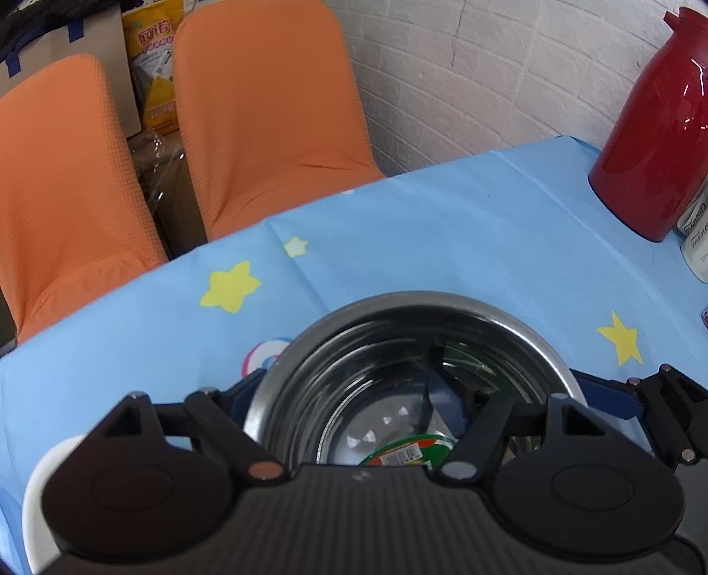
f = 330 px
> Estimate the true distance between the spot at pixel [165, 381] and the blue star-print tablecloth at [442, 230]. Use centimetres. Leave out the unit.
21.0
> Tell me how far into the scene the steel bowl at [398, 309] sits, measured from the camera. Use centimetres. Leave out the unit.
13.4
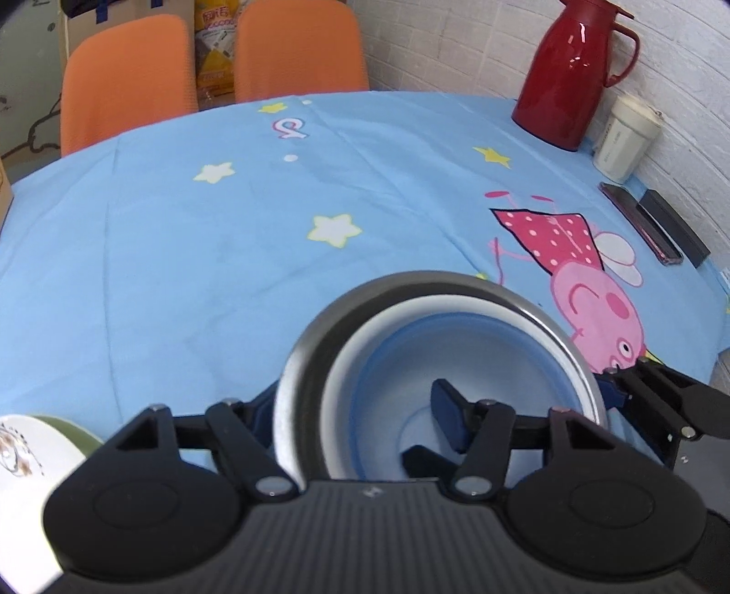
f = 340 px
> Estimate the true distance between the white cup at [625, 137] and the red thermos jug at [570, 73]. Use centimetres. Leave out the unit.
13.2
> Tell me how far into the scene the spot at pixel [481, 78] sits, measured from the camera. Use centimetres. Leave out the unit.
65.2
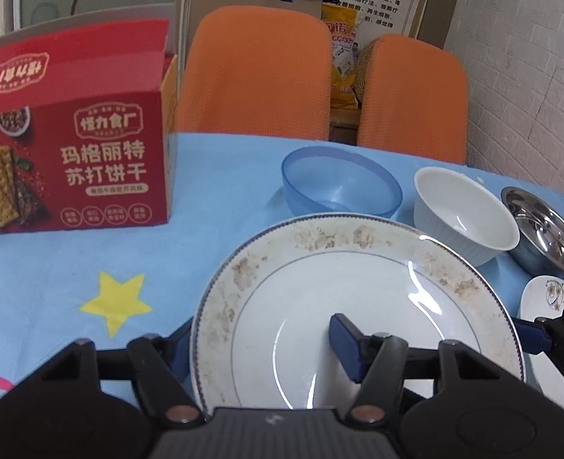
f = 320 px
> Estimate the true distance between the red cracker box at [51, 153] and the white bowl at [464, 215]. Use centimetres. Leave out the unit.
37.3
> Tell me how far into the scene the red cracker box at [51, 153] sits, measured from the camera. Use centimetres. Leave out the unit.
17.1
